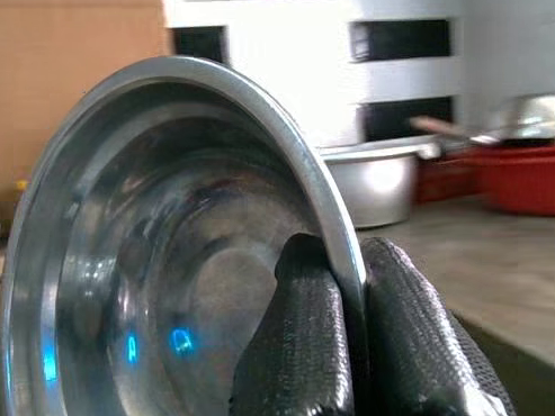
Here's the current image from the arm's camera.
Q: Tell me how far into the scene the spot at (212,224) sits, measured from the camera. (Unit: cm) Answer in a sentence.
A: The camera sees the spot at (212,224) at a depth of 15.3 centimeters.
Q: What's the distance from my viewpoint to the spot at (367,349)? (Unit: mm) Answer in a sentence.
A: The estimated depth of the spot at (367,349) from the camera is 71 millimeters.
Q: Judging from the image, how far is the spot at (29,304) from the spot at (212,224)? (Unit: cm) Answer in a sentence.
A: Measured in 3D, the distance from the spot at (29,304) to the spot at (212,224) is 6.8 centimeters.
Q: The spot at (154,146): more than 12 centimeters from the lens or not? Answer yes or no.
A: yes
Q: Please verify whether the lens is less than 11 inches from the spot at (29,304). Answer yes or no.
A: yes
